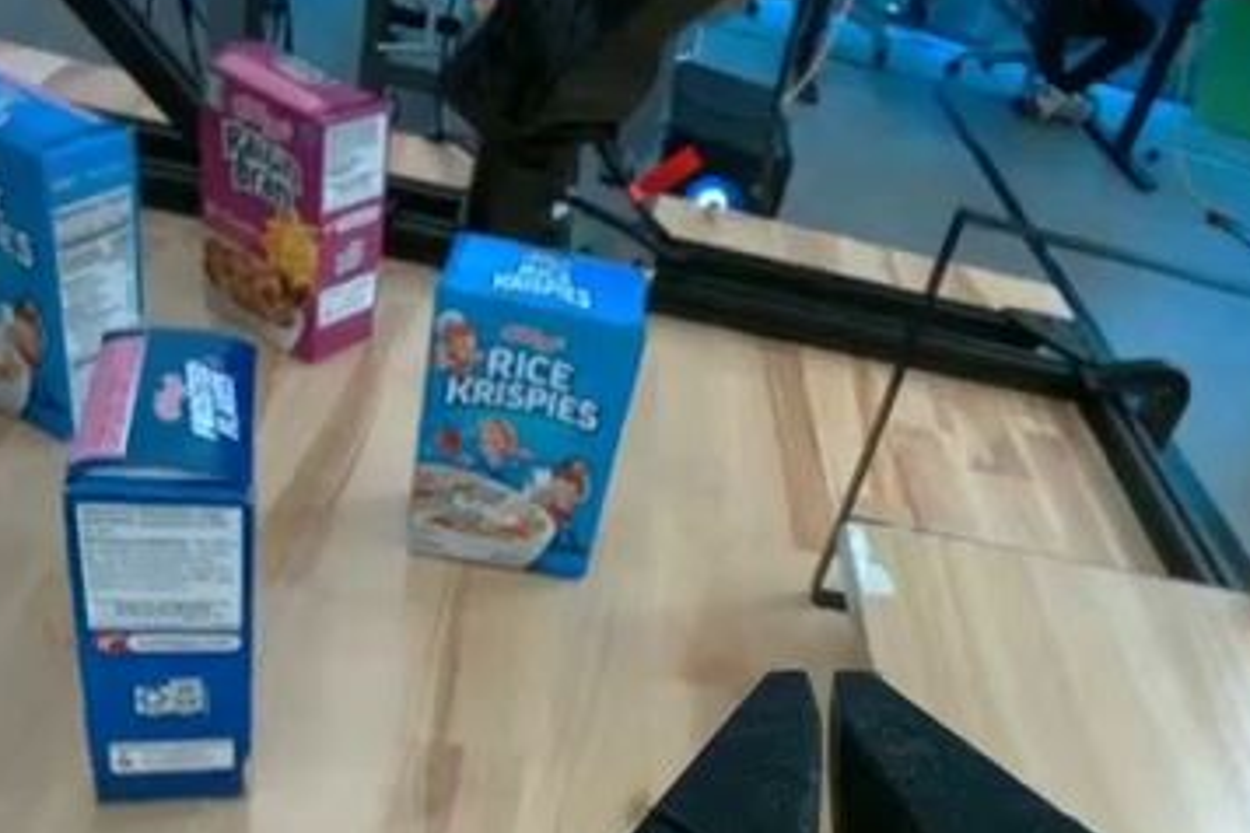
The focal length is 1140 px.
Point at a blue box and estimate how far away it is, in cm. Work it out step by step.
Pixel: (544, 313)
Endpoints: (430, 390), (623, 426)
Size in the image = sqrt((623 - 430)**2 + (426 - 390)**2) = 196 px
Physical size ~ 7.0 cm
Depth = focal length * physical size / size in the image = 1140 * 7.0 / 196 = 40.7 cm
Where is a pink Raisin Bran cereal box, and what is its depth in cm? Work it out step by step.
Pixel: (295, 127)
Endpoints: (282, 347), (298, 60)
Size in the image = sqrt((298 - 282)**2 + (347 - 60)**2) = 287 px
Physical size ~ 12.8 cm
Depth = focal length * physical size / size in the image = 1140 * 12.8 / 287 = 50.8 cm
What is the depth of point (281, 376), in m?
0.527
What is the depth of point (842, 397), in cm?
65.2
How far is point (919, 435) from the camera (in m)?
0.642
